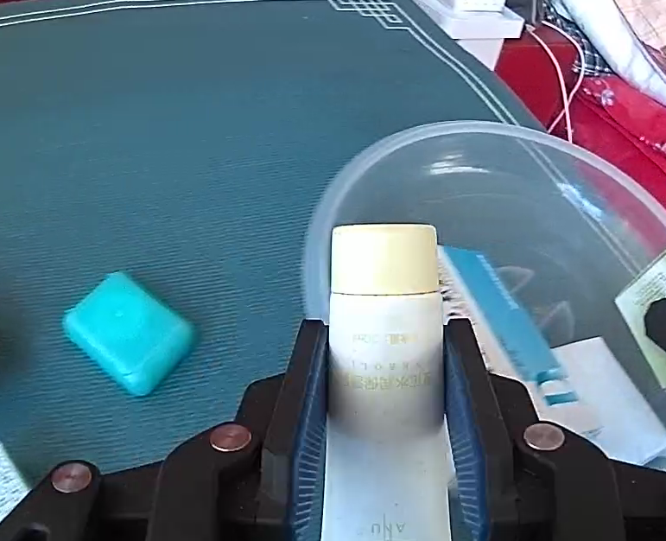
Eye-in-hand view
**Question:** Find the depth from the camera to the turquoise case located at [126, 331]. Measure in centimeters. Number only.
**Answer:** 21.1

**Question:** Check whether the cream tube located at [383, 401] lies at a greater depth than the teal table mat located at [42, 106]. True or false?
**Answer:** false

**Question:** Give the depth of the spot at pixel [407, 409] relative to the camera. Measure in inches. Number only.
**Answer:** 4.4

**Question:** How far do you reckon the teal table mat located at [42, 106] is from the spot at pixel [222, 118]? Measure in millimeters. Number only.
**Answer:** 128

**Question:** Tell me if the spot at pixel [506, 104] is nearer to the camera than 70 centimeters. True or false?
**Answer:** true

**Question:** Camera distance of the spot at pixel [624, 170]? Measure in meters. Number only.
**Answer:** 1.200

